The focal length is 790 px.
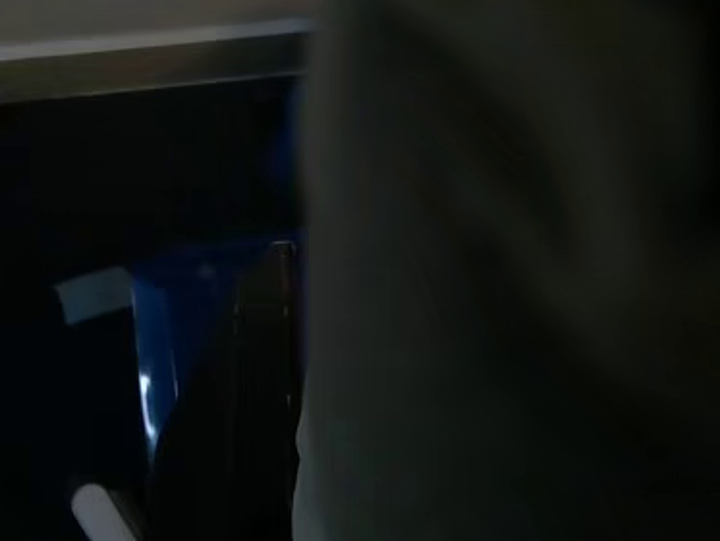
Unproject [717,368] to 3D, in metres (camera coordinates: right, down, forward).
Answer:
(0.031, 0.008, 0.074)

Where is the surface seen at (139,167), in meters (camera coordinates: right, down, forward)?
(-0.222, -0.105, 0.785)

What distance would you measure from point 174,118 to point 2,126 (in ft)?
0.568

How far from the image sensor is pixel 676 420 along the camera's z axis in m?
0.072

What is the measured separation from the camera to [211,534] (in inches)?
2.51

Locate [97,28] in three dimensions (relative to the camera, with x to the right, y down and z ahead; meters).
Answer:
(-0.245, -0.227, 0.708)

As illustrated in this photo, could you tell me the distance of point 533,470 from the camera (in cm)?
6.7

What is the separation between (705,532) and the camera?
68 millimetres

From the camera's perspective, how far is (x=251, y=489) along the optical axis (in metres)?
0.066

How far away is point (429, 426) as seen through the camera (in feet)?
0.223

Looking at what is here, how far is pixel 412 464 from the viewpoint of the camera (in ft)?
0.218

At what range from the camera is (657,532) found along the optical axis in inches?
2.63

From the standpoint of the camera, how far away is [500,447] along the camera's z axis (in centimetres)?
6.8
